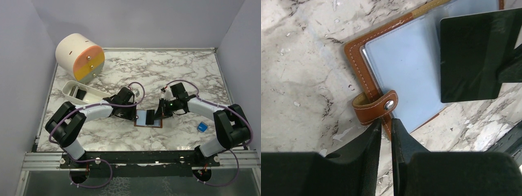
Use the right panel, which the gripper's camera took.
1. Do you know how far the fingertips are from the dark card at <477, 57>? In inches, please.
The straight-line distance between the gripper tips and the dark card at <477, 57> is 3.6 in.
